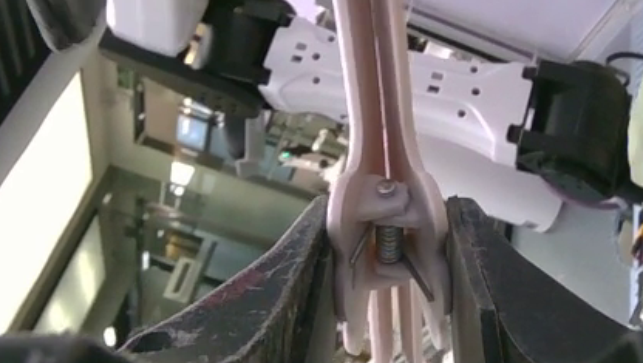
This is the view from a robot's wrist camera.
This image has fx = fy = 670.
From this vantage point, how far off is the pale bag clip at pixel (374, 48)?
11.7 cm, roughly.
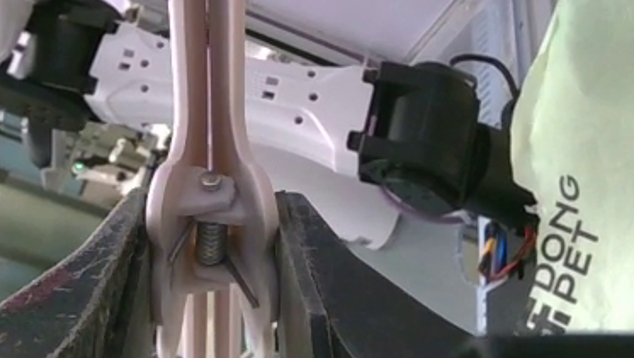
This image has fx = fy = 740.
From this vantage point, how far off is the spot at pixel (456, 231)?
65.2 cm, roughly.
